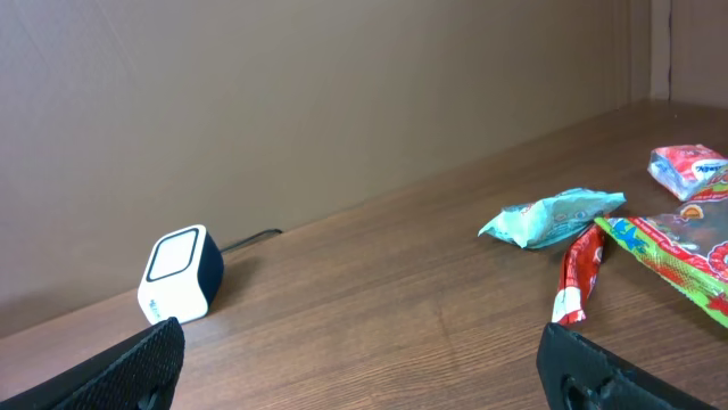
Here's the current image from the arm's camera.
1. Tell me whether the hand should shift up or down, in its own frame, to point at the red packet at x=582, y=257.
down
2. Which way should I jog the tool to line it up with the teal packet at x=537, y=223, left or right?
right
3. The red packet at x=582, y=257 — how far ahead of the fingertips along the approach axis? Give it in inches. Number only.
8.4
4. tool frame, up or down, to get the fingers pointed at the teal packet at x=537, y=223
down
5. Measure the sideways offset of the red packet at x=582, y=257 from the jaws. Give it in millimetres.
right 201
